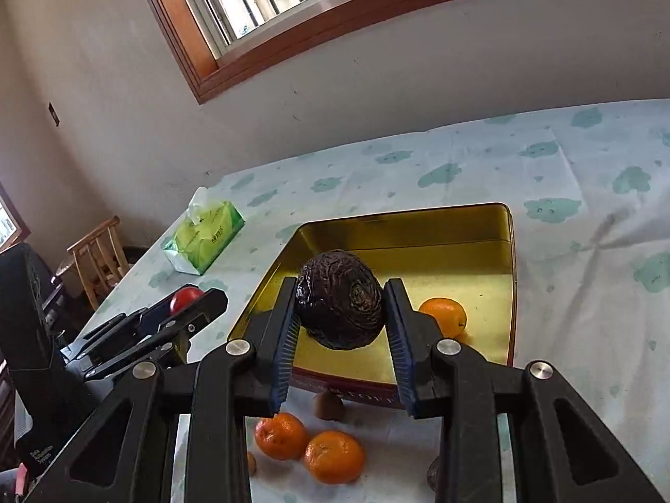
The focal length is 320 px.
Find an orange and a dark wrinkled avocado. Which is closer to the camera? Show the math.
Orange: pixel (333, 457), depth ~ 15.9 cm
Dark wrinkled avocado: pixel (339, 308), depth ~ 10.0 cm
Compare the depths: 10.0 < 15.9
Answer: dark wrinkled avocado
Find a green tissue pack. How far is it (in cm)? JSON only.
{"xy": [207, 226], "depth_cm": 50.1}
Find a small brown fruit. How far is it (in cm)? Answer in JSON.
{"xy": [328, 406], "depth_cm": 20.5}
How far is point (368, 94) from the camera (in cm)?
70.2
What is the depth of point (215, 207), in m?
0.517
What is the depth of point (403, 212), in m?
0.316
